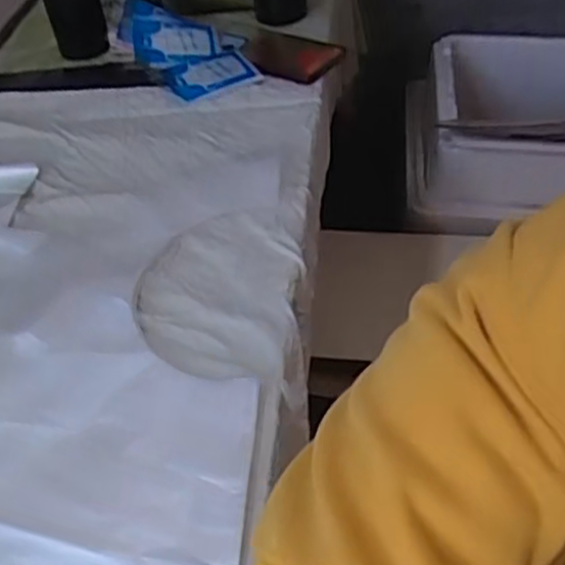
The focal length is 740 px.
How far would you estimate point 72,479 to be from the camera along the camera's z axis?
44.8 cm

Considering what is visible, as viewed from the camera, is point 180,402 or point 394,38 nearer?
point 180,402

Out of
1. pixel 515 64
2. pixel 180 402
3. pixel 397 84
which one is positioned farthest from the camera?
pixel 397 84

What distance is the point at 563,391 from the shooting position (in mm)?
286

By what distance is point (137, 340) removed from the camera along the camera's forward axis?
1.703 feet

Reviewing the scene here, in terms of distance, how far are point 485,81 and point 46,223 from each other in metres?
0.668

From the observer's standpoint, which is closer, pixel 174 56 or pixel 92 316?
pixel 92 316

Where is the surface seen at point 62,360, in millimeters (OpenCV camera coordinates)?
(-154, 54, 511)

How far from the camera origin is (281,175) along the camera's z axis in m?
0.647

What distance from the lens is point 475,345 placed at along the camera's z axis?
0.305m

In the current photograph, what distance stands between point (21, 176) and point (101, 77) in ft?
0.573

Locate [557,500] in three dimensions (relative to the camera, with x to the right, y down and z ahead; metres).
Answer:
(0.113, 0.089, 0.304)

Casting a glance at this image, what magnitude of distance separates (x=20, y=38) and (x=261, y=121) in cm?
36.7

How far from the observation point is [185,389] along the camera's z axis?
0.496 m

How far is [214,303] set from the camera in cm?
55.0

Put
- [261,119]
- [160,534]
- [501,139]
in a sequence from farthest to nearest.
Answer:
[501,139]
[261,119]
[160,534]

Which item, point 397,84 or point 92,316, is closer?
point 92,316

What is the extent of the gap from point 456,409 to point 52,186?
1.597 ft

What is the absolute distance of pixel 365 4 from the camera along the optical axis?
1054 mm

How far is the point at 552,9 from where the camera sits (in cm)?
102.2

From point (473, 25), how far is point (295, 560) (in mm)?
934

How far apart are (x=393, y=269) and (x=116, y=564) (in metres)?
0.615

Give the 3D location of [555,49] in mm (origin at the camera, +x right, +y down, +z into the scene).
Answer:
(364, -310, 1017)
